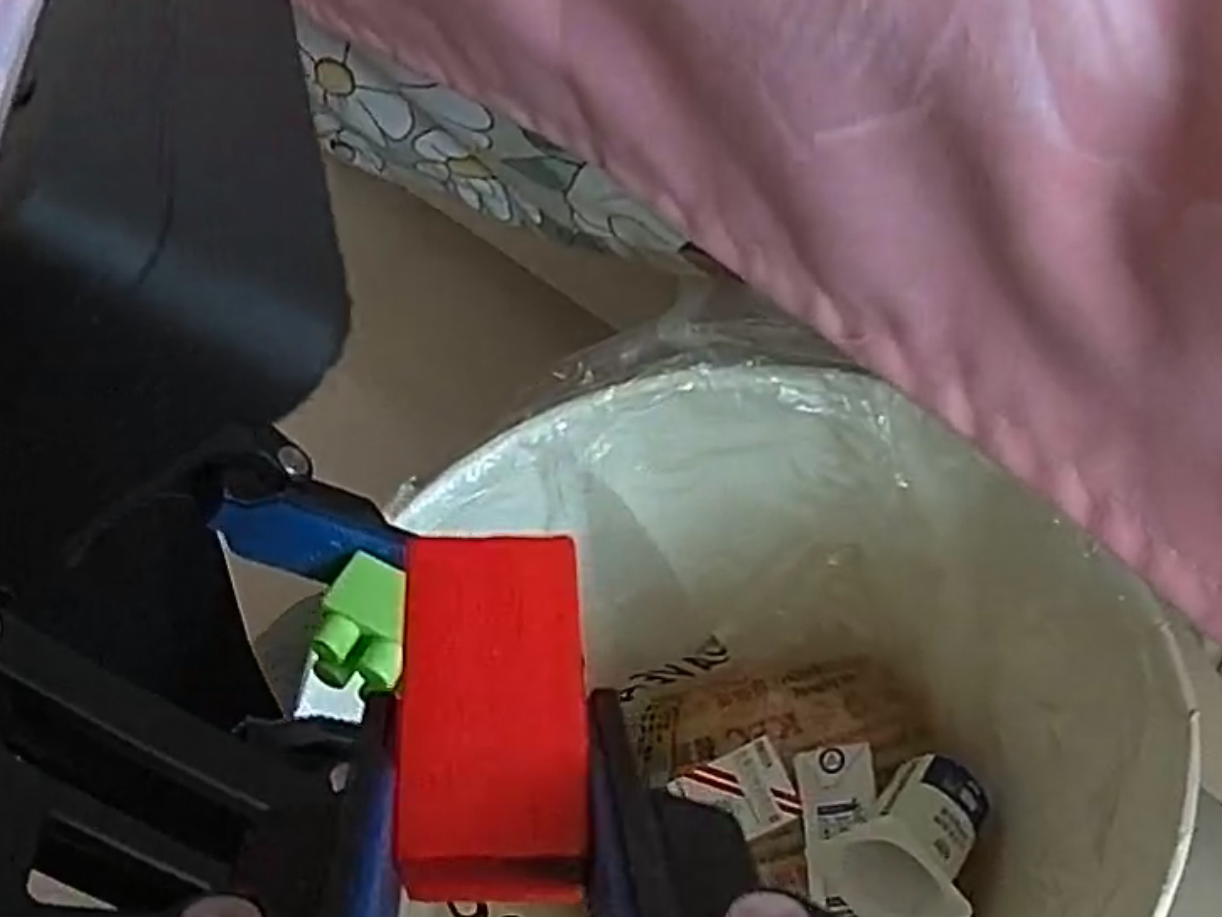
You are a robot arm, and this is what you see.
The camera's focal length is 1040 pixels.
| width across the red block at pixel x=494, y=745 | 2 centimeters |
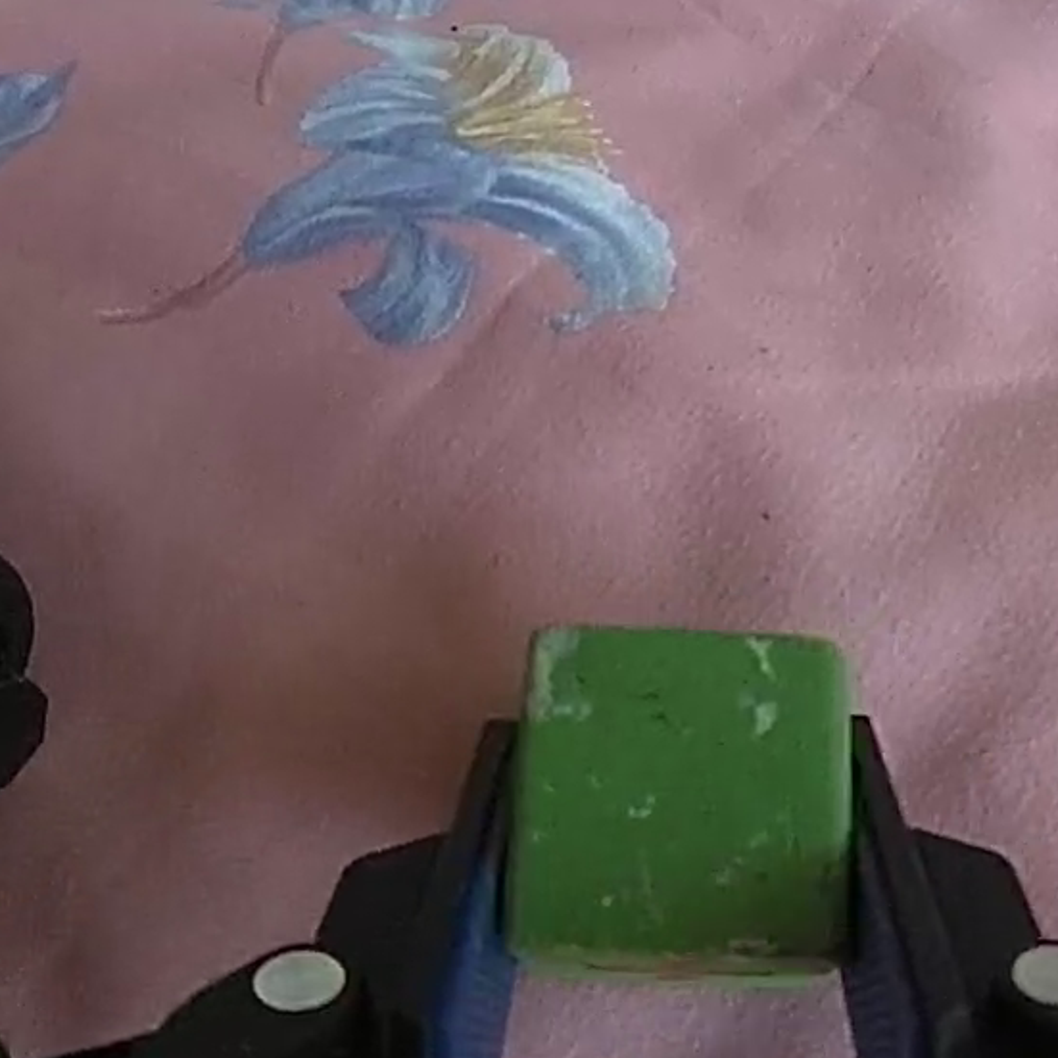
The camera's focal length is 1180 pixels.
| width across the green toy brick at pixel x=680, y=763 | 3 centimeters |
